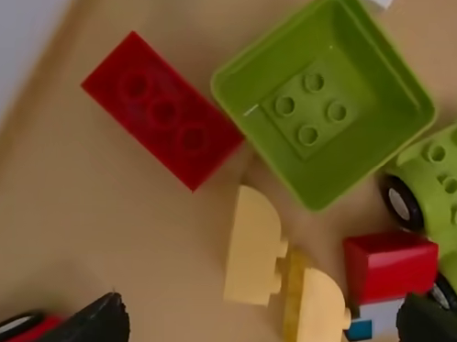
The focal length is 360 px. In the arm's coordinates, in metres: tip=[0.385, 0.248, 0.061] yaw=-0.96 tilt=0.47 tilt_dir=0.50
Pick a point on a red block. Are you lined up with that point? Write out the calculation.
Red block: pixel (147, 97)
Going straight down, the gripper lands at: (252, 267)
Offset right in the image ~ -0.045 m
Offset up in the image ~ 0.073 m
Image right, in the arm's axes = (cos(yaw), sin(yaw)) = (cos(-0.96), sin(-0.96)) = (0.574, -0.819)
Image up, in the arm's axes = (-sin(yaw), cos(yaw)) = (0.819, 0.574)
Move = offset right * image right + offset up * image up = -0.045 * (0.574, -0.819) + 0.073 * (0.819, 0.574) = (0.034, 0.079) m
Goal = tip + move = (0.385, 0.248) + (0.034, 0.079) = (0.419, 0.327) m
Length of the move = sqrt(0.034**2 + 0.079**2) = 0.086 m
Lined up (within 0.02 m)? 0.086 >= 0.02, so no
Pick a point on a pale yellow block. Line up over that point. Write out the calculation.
Pale yellow block: pixel (257, 244)
Going straight down, the gripper lands at: (252, 267)
Offset right in the image ~ 0.002 m
Offset up in the image ~ 0.010 m
Image right, in the arm's axes = (cos(yaw), sin(yaw)) = (cos(-0.96), sin(-0.96)) = (0.574, -0.819)
Image up, in the arm's axes = (-sin(yaw), cos(yaw)) = (0.819, 0.574)
Move = offset right * image right + offset up * image up = 0.002 * (0.574, -0.819) + 0.010 * (0.819, 0.574) = (0.009, 0.004) m
Goal = tip + move = (0.385, 0.248) + (0.009, 0.004) = (0.394, 0.252) m
Length of the move = sqrt(0.009**2 + 0.004**2) = 0.010 m
Lined up before the move (within 0.02 m)? 0.010 < 0.02, so yes
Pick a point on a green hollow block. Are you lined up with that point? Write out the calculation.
Green hollow block: pixel (322, 95)
Going straight down, the gripper lands at: (252, 267)
Offset right in the image ~ 0.032 m
Offset up in the image ~ 0.075 m
Image right, in the arm's axes = (cos(yaw), sin(yaw)) = (cos(-0.96), sin(-0.96)) = (0.574, -0.819)
Image up, in the arm's axes = (-sin(yaw), cos(yaw)) = (0.819, 0.574)
Move = offset right * image right + offset up * image up = 0.032 * (0.574, -0.819) + 0.075 * (0.819, 0.574) = (0.080, 0.017) m
Goal = tip + move = (0.385, 0.248) + (0.080, 0.017) = (0.465, 0.265) m
Length of the move = sqrt(0.080**2 + 0.017**2) = 0.082 m
Lined up (within 0.02 m)? 0.082 >= 0.02, so no
